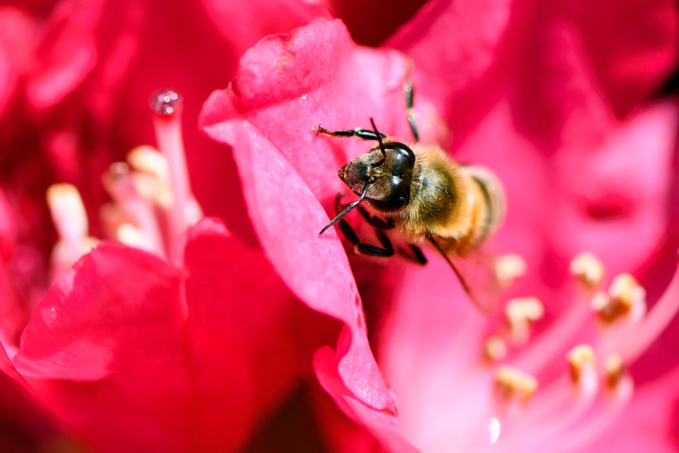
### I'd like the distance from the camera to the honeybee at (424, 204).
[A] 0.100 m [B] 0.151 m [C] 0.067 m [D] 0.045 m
C

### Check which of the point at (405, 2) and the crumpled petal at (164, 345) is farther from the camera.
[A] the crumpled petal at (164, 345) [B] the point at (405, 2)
B

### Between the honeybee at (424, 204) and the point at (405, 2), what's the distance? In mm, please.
21 mm.

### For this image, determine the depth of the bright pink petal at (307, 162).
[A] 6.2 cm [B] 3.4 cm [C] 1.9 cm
A

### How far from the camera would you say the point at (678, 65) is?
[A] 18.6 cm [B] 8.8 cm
B

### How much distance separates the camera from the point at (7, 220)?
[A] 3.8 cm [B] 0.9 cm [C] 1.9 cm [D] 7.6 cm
D

